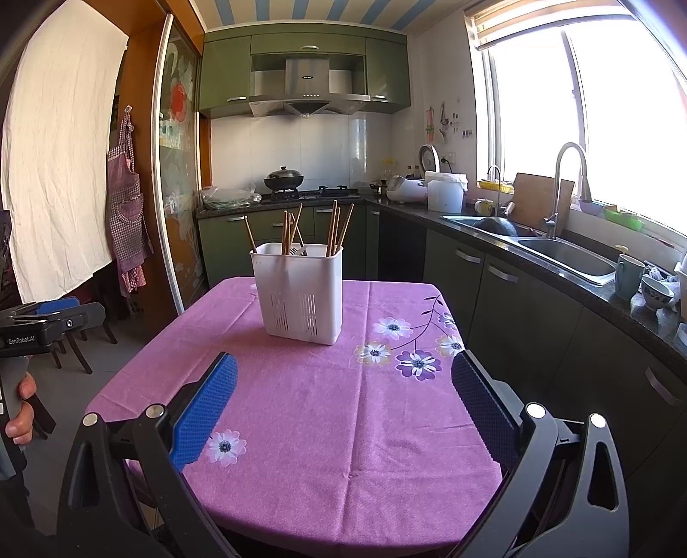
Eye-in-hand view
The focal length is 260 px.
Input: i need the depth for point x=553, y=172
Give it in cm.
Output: 97.3 cm
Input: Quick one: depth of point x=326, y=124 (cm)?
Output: 212.7 cm
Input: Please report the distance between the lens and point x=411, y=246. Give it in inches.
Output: 52.6 in
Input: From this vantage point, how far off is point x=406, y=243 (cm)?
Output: 137.9 cm
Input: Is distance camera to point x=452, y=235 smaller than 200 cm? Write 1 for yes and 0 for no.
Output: 1
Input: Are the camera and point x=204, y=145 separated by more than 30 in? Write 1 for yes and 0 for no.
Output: 1
